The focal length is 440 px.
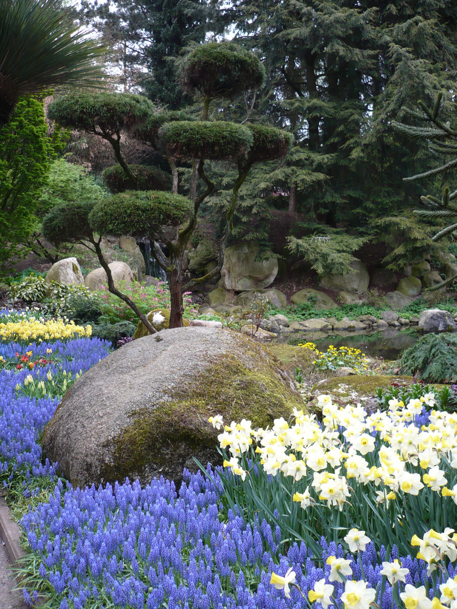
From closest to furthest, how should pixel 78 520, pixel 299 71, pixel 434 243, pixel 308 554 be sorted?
pixel 308 554 → pixel 78 520 → pixel 434 243 → pixel 299 71

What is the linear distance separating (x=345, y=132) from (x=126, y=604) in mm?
18053

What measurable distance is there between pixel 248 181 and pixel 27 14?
14.6m

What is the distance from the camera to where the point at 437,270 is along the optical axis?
18906mm

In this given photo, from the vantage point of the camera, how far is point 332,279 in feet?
59.5

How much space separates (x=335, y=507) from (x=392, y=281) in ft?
60.5

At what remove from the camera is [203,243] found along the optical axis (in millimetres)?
19094

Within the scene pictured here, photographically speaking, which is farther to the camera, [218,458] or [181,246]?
[181,246]

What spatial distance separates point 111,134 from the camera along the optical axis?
6.12 metres

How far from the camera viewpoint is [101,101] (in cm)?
527

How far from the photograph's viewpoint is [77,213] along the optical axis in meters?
6.55

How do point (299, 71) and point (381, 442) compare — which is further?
point (299, 71)

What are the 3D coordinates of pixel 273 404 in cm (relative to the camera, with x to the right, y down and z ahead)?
(31, 70, 305)

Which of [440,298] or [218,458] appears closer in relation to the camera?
[218,458]

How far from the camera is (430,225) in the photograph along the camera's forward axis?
16688 millimetres

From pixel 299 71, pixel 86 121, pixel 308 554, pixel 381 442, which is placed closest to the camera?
pixel 308 554

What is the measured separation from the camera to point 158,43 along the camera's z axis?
20.7 m

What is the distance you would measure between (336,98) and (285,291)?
814cm

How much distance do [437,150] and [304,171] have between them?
43.0 ft

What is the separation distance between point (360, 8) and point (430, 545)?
21.2m

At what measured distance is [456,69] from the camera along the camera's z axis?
55.9ft

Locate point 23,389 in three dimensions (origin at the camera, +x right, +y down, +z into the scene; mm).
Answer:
(-1901, 792, 4047)

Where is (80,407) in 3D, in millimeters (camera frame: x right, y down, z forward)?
(-999, 701, 2957)
